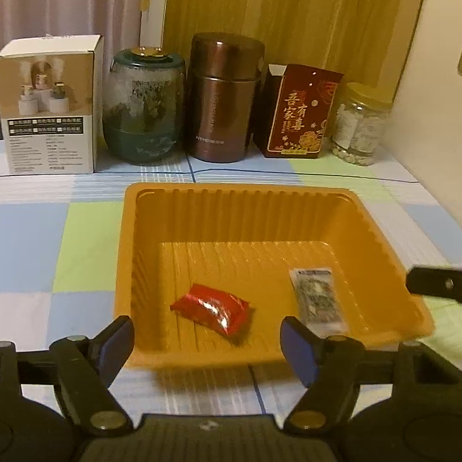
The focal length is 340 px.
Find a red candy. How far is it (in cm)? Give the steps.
Position in the image: (223, 312)
Opposite edges: (185, 295), (244, 322)
Size in the image = √((244 − 185)² + (322 − 295)²) = 65 px
True size ≈ 5.8 cm
Distance from the camera = focal length × true size ÷ size in the image = 340 × 5.8 ÷ 65 = 30.3 cm
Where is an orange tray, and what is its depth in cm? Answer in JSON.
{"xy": [233, 238], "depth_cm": 39.7}
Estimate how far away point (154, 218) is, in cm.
36.6
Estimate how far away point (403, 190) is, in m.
0.56
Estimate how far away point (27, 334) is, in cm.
27.0
